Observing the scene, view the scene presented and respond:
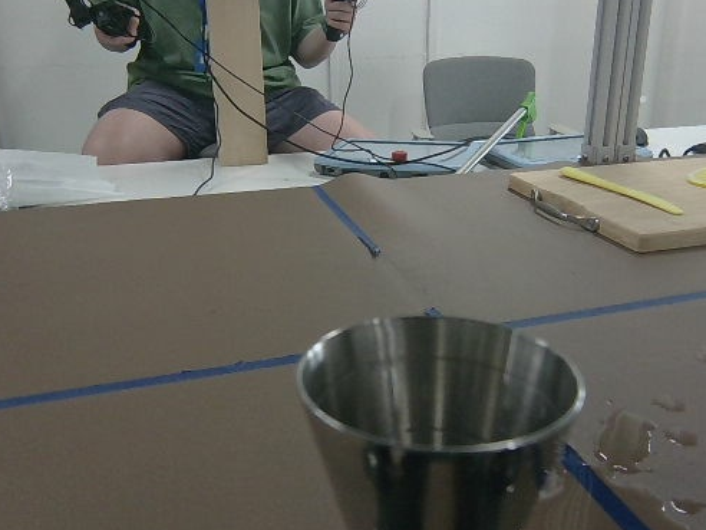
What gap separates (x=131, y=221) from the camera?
66.8cm

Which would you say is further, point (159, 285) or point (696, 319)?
point (159, 285)

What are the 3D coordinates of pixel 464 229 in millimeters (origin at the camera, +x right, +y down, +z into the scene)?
(106, -34, 633)

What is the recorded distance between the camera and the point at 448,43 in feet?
9.024

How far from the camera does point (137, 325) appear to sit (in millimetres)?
454

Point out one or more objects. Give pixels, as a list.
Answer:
- steel jigger (439, 422)

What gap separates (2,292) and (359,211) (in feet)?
1.090

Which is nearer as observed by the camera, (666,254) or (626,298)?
(626,298)

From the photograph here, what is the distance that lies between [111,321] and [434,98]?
7.078 feet

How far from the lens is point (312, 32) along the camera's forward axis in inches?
68.15

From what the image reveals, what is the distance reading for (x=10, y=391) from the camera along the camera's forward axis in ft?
1.251

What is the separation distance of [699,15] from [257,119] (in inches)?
80.67

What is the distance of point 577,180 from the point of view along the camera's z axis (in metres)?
0.721

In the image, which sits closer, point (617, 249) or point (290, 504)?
point (290, 504)

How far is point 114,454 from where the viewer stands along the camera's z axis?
0.327 m

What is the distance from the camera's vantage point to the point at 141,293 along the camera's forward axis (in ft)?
1.649

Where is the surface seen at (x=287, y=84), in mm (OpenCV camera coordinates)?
(-169, -470, 1723)

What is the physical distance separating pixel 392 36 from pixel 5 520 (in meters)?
2.620
